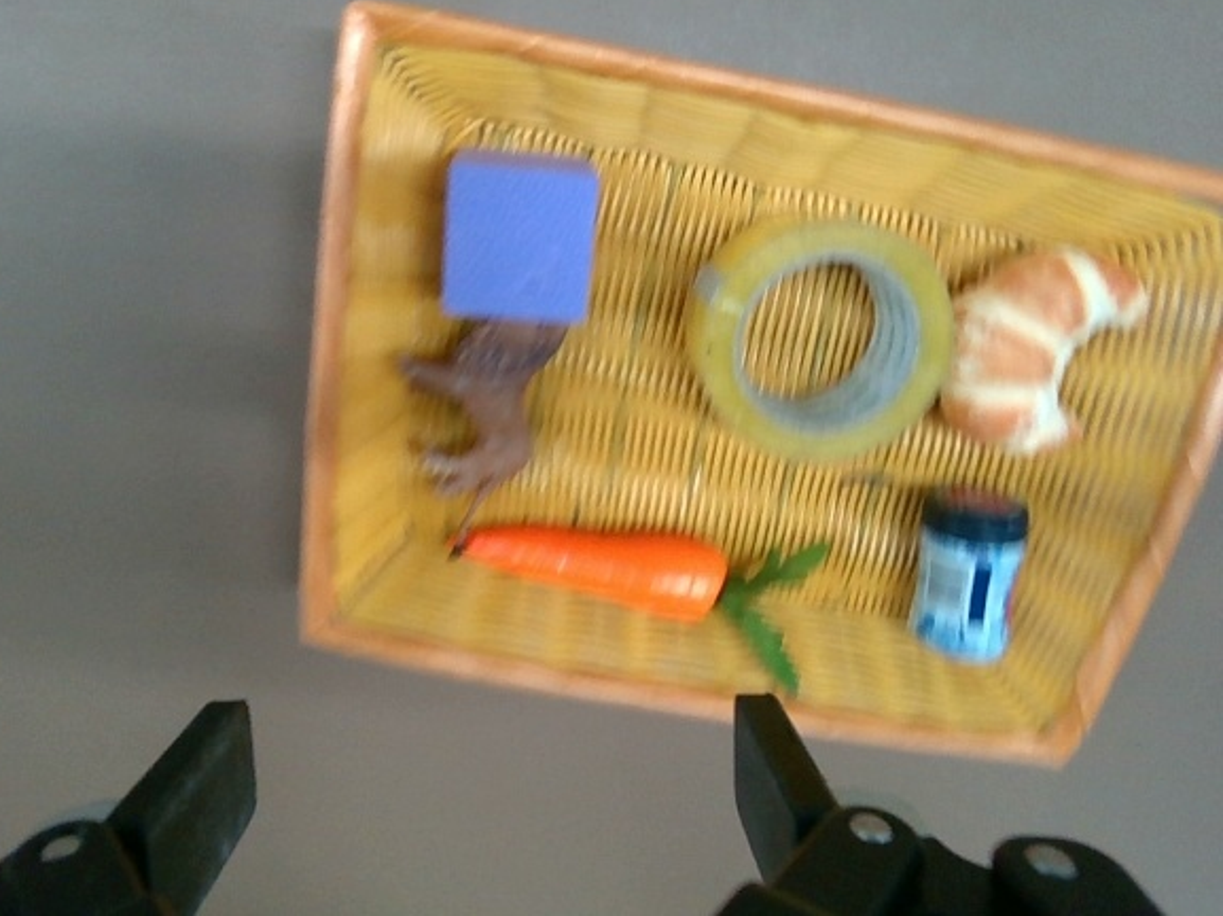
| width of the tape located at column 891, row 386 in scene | 11.4 centimeters |
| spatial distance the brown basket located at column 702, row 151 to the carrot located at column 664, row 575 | 20.4 centimeters |
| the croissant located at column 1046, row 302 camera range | 35.9 centimeters |
